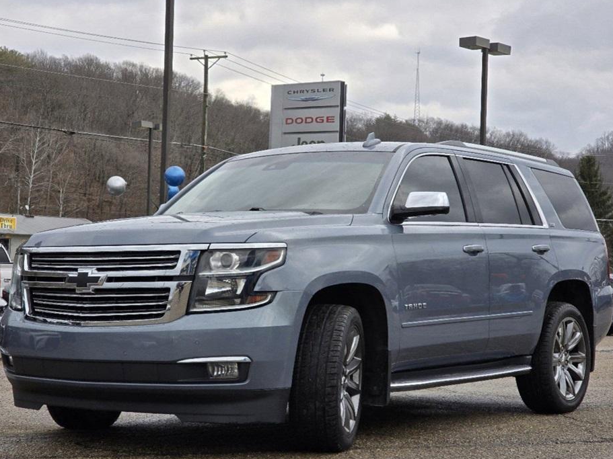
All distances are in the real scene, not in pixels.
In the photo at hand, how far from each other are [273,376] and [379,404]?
1069 millimetres

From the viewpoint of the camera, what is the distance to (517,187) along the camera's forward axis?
8.29 meters

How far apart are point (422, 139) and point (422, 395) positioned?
7.31ft

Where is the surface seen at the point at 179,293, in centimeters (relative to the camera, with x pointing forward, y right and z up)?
(539, -63, -32)

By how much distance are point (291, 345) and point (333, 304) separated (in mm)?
633

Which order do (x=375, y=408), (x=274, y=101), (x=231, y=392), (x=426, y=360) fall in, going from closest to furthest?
(x=231, y=392)
(x=426, y=360)
(x=375, y=408)
(x=274, y=101)

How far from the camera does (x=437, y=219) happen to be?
703 cm

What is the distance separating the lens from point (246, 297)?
5.41m

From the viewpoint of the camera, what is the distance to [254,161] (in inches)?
300

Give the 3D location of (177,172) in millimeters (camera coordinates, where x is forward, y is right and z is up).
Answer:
(23788, -2826, 1258)

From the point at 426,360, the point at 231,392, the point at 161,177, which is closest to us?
the point at 231,392

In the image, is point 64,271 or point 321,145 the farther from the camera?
point 321,145

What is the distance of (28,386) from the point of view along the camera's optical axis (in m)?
5.81

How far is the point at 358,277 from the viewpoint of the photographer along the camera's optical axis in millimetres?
6012

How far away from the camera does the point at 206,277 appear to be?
542cm

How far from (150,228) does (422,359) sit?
6.53ft

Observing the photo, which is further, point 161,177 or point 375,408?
point 161,177

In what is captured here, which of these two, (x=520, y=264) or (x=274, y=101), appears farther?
(x=274, y=101)

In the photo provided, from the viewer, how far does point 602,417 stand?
7895mm

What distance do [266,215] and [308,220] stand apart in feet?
0.96

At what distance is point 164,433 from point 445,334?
1851 mm

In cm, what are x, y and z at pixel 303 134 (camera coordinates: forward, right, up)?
(4010, -10, 352)

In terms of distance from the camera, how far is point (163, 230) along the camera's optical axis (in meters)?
5.61
